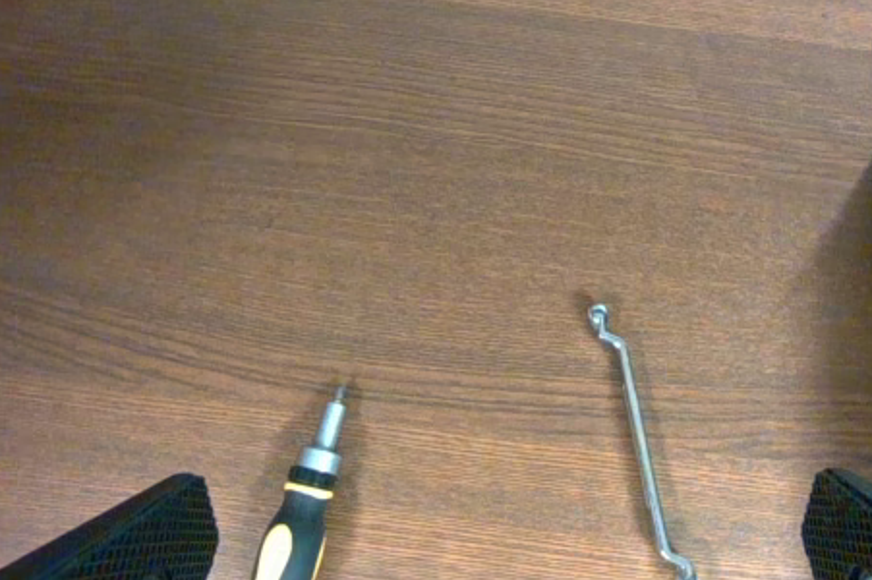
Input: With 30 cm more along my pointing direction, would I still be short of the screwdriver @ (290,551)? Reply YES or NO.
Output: NO
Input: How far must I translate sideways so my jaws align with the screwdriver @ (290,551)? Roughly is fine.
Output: 11 cm to the left
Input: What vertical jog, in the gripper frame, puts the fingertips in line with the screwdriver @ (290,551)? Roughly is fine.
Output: 17 cm down
